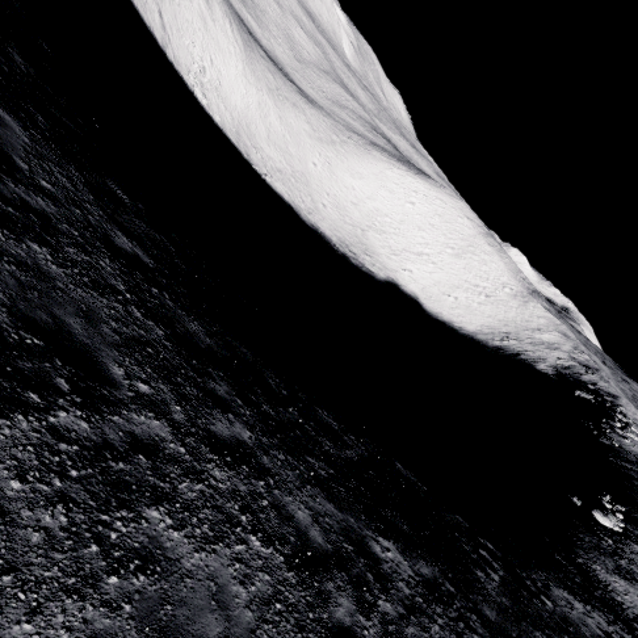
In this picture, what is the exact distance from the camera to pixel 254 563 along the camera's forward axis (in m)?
5.24

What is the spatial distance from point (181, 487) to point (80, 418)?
1.45m

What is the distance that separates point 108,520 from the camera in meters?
4.18

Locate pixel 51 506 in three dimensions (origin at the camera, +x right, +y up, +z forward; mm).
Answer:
(-2467, -1749, 3866)

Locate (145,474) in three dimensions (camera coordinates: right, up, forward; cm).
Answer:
(-205, -186, 491)

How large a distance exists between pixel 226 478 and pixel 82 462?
209 centimetres

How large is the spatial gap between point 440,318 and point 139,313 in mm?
67097

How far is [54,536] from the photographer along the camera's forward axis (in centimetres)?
370

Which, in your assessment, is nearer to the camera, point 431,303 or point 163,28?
point 163,28

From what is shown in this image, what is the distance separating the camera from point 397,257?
7731 cm

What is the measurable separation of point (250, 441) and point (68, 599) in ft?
12.3

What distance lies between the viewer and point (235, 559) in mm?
5061

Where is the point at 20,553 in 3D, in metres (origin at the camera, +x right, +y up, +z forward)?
(-2.45, -1.94, 3.41)

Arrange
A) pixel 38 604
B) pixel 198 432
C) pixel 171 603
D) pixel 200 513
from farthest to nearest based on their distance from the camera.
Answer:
pixel 198 432, pixel 200 513, pixel 171 603, pixel 38 604

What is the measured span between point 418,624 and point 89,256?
8630 mm

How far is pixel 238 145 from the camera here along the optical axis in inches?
2471

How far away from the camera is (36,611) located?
3.21 metres

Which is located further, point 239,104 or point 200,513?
point 239,104

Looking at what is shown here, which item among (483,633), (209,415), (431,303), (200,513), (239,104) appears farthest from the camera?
(431,303)

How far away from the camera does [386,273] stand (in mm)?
73341

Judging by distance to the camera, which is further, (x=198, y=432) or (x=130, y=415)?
(x=198, y=432)

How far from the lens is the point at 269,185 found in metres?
65.3

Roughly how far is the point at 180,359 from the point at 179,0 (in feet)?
206
